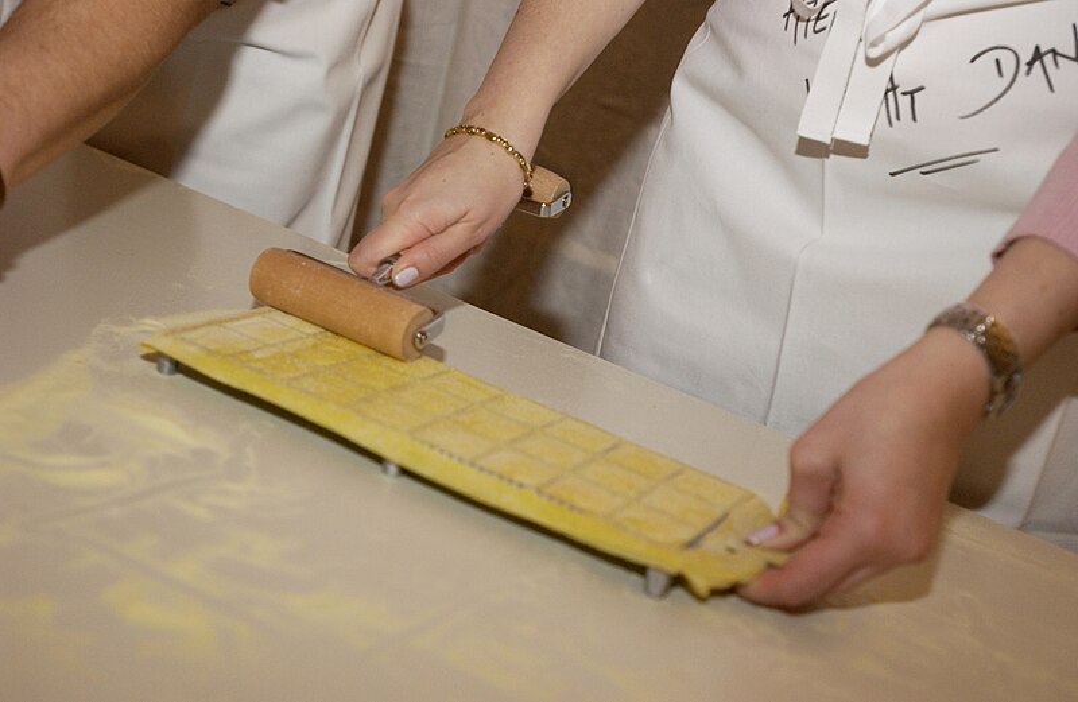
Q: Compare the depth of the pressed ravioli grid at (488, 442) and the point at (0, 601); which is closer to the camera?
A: the point at (0, 601)
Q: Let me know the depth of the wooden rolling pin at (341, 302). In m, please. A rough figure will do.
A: 0.99 m
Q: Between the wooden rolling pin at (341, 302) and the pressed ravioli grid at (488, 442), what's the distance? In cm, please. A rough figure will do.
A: 13 cm
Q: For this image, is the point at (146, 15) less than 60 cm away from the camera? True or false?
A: false
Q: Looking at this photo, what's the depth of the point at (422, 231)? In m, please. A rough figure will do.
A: 1.11 m
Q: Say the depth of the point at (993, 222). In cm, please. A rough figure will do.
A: 106 cm
